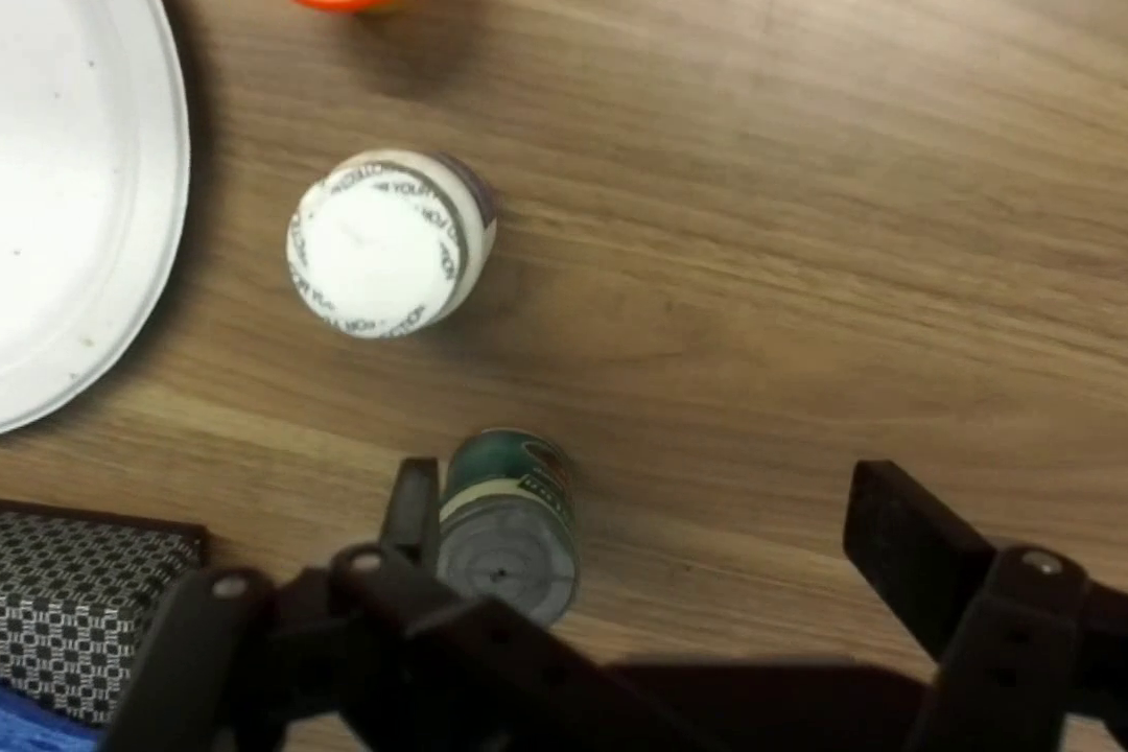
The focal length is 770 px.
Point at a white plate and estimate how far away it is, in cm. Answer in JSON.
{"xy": [8, 108], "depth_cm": 24.7}
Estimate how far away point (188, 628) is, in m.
0.098
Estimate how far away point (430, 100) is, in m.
0.241
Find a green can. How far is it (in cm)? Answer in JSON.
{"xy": [504, 518], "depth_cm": 21.1}
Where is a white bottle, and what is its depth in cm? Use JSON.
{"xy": [394, 226], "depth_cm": 17.0}
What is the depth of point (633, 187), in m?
0.245
